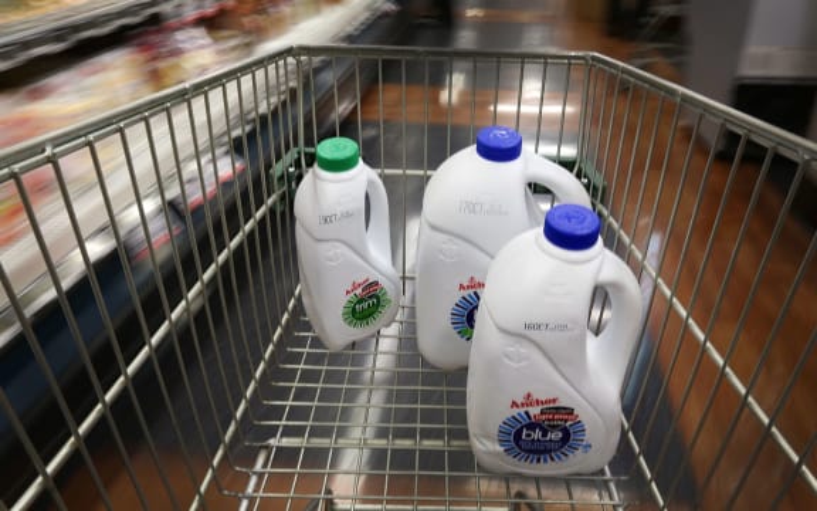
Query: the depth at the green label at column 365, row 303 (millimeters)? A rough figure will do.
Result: 755 mm.
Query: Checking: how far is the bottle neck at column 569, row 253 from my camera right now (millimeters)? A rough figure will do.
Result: 547 mm.
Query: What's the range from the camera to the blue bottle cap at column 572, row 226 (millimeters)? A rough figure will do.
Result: 543 mm.
